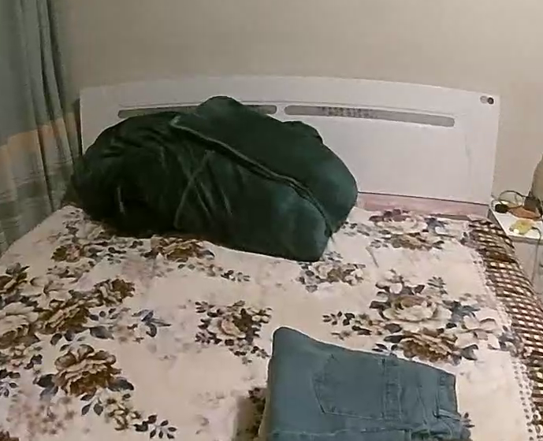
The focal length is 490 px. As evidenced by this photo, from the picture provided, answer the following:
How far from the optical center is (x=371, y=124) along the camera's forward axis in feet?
6.220

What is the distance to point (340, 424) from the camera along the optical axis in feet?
2.086

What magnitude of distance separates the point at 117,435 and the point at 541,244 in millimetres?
1637

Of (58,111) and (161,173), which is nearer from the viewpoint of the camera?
(161,173)

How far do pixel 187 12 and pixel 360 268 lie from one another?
1.267 metres

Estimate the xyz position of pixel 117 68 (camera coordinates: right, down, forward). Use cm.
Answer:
(-66.0, -69.1, 197.7)

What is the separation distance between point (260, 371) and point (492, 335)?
23.02 inches

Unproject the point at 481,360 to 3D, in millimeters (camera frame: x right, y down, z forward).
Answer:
(483, 300, 993)

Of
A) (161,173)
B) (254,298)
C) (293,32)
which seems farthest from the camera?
(293,32)

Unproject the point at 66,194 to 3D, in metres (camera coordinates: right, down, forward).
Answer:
(-0.882, -0.145, 1.967)

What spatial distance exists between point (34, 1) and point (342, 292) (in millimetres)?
1662

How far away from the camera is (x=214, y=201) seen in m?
1.458

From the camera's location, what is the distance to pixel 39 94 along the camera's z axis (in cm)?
178.7

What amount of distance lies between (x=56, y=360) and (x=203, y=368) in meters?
0.347

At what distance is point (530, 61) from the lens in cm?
172.5

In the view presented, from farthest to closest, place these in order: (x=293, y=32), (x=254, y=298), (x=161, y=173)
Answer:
1. (x=293, y=32)
2. (x=161, y=173)
3. (x=254, y=298)

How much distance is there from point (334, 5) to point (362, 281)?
1133 millimetres

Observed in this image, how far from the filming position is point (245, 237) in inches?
56.67

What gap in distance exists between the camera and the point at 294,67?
1899 millimetres

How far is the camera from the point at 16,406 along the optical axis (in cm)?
84.6

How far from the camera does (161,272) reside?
131.9 centimetres

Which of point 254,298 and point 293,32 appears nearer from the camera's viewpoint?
point 254,298

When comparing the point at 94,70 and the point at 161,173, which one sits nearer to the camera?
the point at 161,173
